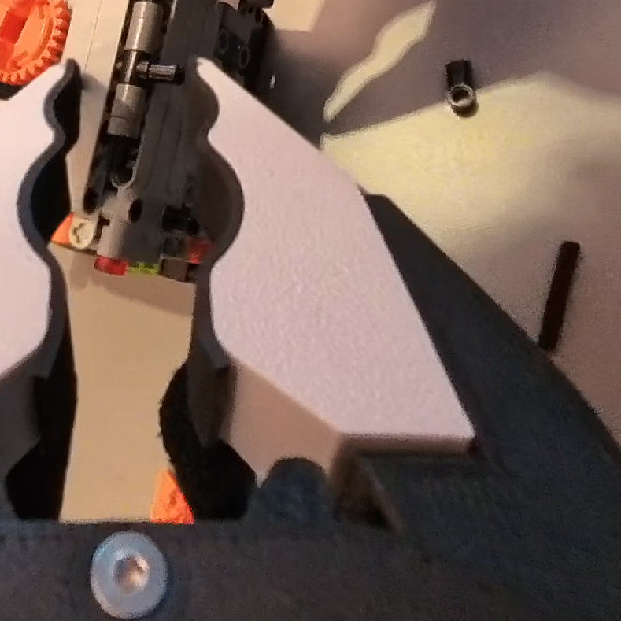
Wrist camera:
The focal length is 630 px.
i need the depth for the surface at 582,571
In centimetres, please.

6.9 centimetres

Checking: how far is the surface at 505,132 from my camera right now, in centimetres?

21.4 centimetres

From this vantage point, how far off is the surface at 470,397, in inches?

3.1 inches

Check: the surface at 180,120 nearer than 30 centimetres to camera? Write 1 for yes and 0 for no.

1

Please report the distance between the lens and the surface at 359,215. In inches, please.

3.7 inches

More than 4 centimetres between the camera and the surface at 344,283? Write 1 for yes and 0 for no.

1

